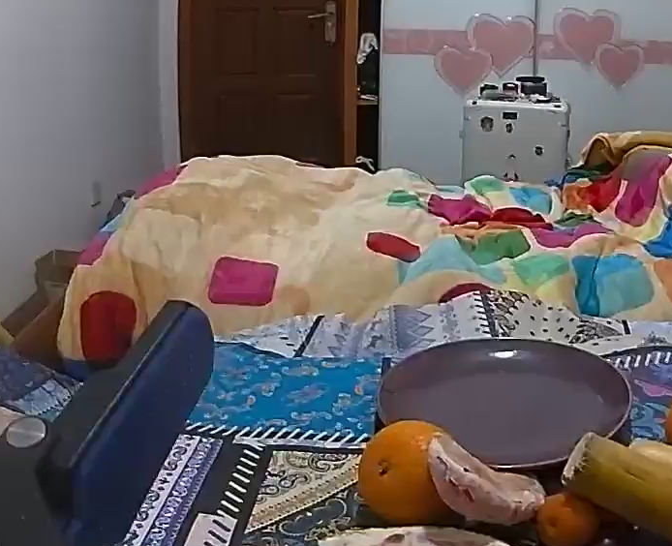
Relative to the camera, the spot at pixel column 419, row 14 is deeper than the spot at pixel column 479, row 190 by 80cm.
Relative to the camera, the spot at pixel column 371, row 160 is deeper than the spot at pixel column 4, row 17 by 93cm.
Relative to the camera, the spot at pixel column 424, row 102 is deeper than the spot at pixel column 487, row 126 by 33cm.
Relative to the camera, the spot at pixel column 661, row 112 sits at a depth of 211cm.
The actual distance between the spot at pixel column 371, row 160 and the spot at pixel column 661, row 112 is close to 123cm.
